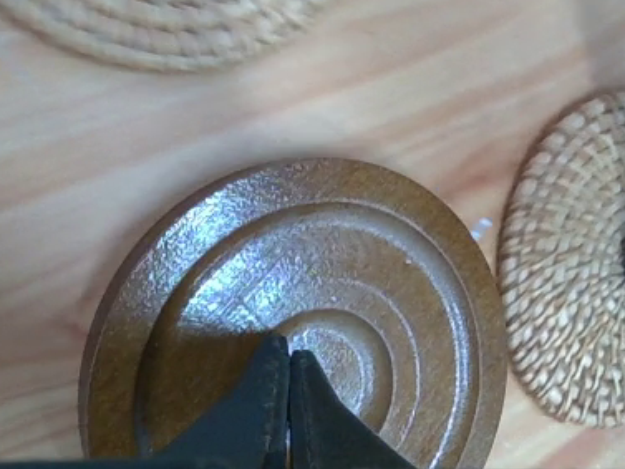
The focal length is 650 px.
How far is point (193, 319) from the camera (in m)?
0.137
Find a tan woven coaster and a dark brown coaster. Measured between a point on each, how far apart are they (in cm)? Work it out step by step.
Tan woven coaster: at (602, 345), depth: about 20.9 cm
Dark brown coaster: at (334, 254), depth: about 14.8 cm
Offset across the image: about 9.6 cm
Depth offset = 20.9 - 14.8 = 6.1 cm
Distance = sqrt(offset across the image^2 + depth offset^2) = sqrt(9.6^2 + 6.1^2) = 11.4 cm
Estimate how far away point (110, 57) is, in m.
0.131
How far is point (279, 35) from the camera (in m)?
0.144
